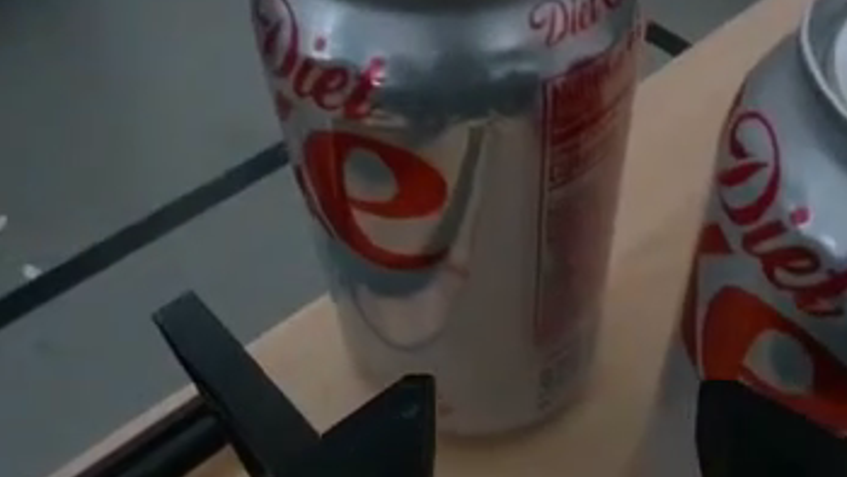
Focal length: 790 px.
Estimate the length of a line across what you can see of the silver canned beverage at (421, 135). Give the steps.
True size ≈ 5.9 cm
Edges: (284, 135), (625, 135)
Apparent size = 625 - 284 = 341 px
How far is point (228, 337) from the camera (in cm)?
18.0
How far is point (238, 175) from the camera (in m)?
1.638
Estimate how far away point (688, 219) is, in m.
0.241
